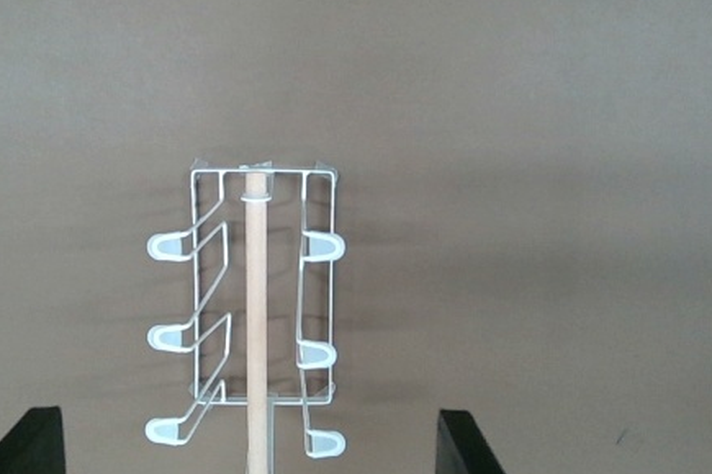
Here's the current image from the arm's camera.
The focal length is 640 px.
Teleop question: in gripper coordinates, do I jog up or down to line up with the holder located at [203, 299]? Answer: down
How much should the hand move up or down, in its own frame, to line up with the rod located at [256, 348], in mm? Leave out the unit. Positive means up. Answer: -58
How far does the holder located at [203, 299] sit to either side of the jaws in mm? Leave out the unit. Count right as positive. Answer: -69
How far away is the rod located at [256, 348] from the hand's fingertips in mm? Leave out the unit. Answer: 274
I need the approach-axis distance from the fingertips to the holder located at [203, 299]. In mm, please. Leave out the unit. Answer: 414
